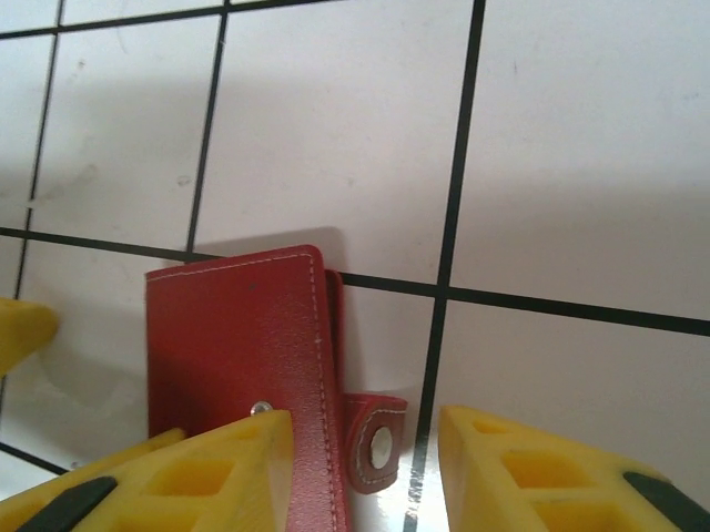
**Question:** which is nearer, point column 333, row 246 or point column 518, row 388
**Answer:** point column 518, row 388

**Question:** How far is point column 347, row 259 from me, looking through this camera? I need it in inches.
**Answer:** 5.8

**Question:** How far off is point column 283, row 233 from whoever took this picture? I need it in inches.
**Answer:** 6.2

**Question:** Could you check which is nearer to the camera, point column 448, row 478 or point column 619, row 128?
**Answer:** point column 448, row 478

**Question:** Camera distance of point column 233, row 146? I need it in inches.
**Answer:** 6.6

